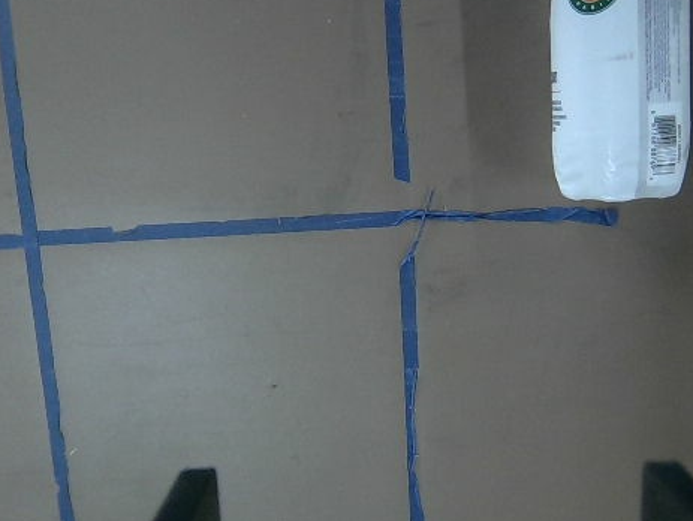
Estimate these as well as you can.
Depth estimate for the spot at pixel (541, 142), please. 43.3 centimeters
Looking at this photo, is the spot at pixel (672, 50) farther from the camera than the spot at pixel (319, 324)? No
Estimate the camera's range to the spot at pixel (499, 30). 42.0 centimeters
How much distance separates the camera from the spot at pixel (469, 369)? 46.5 centimeters
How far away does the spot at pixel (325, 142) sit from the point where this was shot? 43.9 centimeters
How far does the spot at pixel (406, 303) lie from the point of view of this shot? 45.8 centimeters
